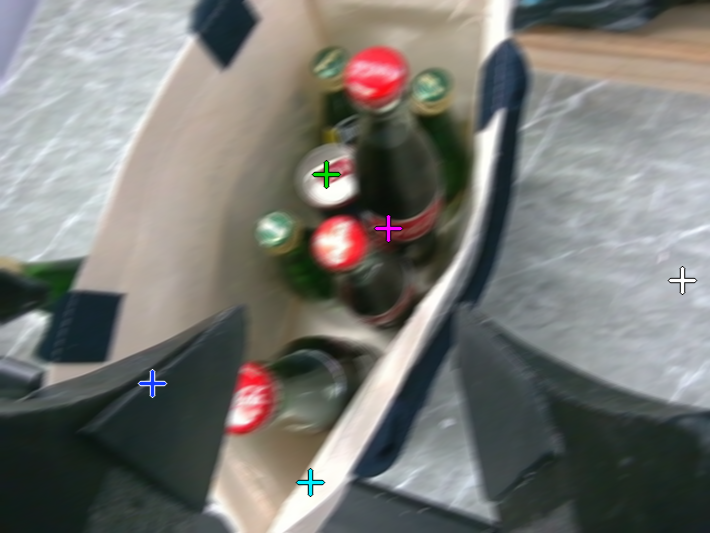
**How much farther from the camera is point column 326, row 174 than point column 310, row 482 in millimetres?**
164 mm.

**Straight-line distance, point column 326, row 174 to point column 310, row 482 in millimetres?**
231 mm.

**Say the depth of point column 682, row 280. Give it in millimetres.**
410 mm.

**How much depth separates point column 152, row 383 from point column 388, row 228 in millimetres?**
220 mm.

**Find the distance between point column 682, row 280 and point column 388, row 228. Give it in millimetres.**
308 mm.

